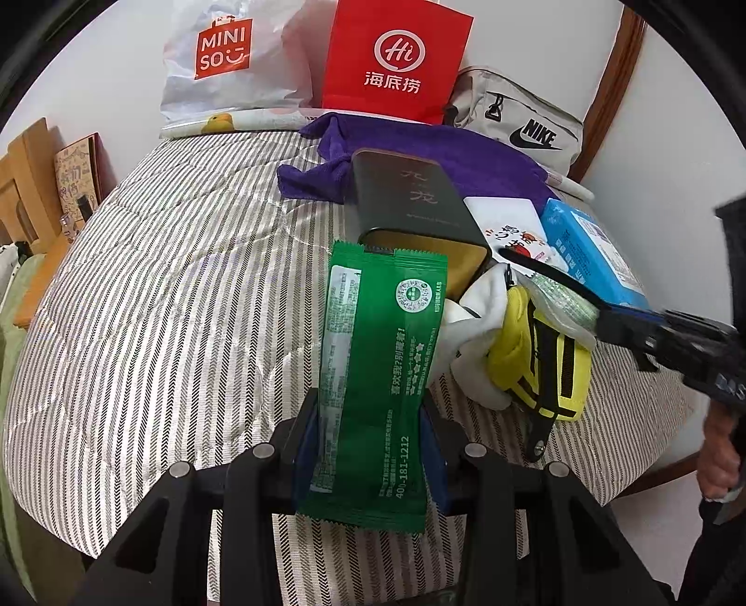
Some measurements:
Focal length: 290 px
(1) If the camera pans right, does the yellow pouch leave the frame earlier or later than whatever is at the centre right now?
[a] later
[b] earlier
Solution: [a]
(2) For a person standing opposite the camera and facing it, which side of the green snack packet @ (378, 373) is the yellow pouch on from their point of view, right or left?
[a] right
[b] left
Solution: [b]
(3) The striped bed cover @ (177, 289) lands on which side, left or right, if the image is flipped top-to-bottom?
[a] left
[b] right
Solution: [a]
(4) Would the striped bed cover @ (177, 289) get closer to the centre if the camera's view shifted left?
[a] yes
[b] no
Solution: [a]
